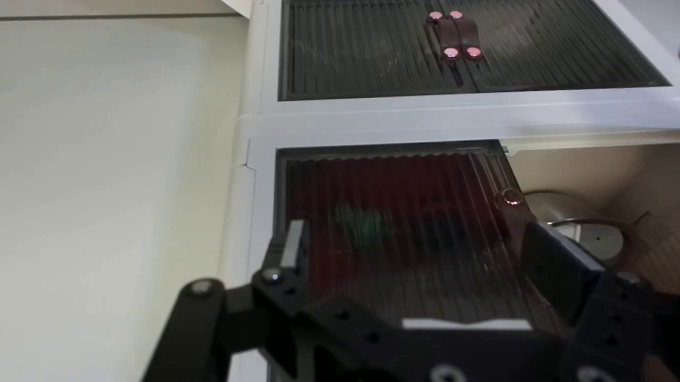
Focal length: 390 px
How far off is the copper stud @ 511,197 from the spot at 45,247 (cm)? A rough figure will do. 62 centimeters
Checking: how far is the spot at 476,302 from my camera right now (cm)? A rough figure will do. 26 centimeters
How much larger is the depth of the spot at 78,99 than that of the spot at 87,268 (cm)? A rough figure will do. 25 centimeters
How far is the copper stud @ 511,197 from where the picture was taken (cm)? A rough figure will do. 31 centimeters
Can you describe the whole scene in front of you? You are facing a white-framed cabinet with dark ribbed translucent panels and brown strap handles held by shiny pinkish studs. The upper doors are shut, while the lower section is open on the right, showing a rounded metallic-looking item inside. A pale, plain surface fills the left side, and your black gripper is at the bottom.
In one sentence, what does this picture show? A white cabinet with dark, ribbed, see-through doors is seen up close, with a black gripper in front of it at the bottom of the view.
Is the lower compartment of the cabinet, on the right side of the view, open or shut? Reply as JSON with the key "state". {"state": "open"}
